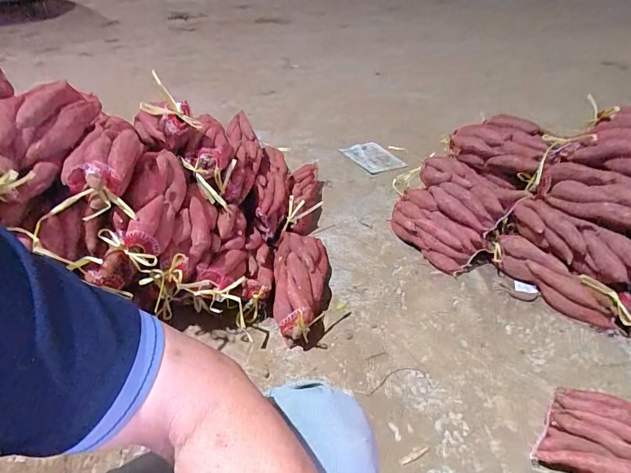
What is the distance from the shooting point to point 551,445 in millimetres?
708

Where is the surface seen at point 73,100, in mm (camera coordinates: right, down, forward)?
(-539, -303, 845)

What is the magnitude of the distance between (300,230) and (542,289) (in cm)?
75.1

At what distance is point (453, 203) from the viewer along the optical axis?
3.846ft

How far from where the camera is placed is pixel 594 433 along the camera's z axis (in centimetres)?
70.2

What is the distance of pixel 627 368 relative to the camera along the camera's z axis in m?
0.902

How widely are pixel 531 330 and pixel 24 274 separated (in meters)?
1.097

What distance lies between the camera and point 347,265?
121.0cm

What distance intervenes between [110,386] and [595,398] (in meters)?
0.890

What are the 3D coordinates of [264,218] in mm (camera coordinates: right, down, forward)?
(-158, -55, 1181)

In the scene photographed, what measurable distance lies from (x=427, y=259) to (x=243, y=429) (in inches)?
40.73

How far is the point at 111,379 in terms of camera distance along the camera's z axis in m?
0.222

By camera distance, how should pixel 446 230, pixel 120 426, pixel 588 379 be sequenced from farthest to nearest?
pixel 446 230 → pixel 588 379 → pixel 120 426

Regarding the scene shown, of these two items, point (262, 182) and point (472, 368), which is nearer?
point (472, 368)

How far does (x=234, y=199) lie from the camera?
1.154 metres

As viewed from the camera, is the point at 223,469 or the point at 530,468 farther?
the point at 530,468

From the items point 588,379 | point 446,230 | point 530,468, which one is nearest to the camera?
point 530,468

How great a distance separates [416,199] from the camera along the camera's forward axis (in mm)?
1275

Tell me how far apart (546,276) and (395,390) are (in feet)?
1.830

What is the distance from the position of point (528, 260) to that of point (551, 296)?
112 millimetres

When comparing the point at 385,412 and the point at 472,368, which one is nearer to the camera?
the point at 385,412

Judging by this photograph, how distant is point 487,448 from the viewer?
0.758 metres

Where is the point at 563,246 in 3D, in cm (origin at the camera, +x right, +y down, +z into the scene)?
(66.0, 2.6, 100.8)
